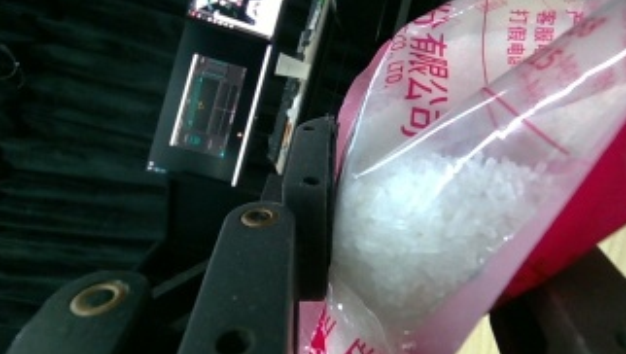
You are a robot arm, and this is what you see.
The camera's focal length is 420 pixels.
Prompt: camera to the surface at (12, 246) distance pls
(in m)
Response: About 2.12m.

Prompt: camera to the bag at (483, 205) distance pls
(in m)
Response: About 0.06m.

Prompt: camera to the surface at (69, 177) distance pls
(in m)
Response: About 2.08m.

Prompt: camera to the surface at (222, 0) distance pls
(in m)
Response: About 1.63m.

Prompt: camera to the surface at (413, 86) distance pls
(in m)
Response: About 0.09m.

Prompt: camera to the surface at (32, 269) distance pls
(in m)
Response: About 2.14m.

Prompt: Which of the surface at (156, 314) or the surface at (55, 37) is the shorter distance from the camera?
Response: The surface at (156, 314).

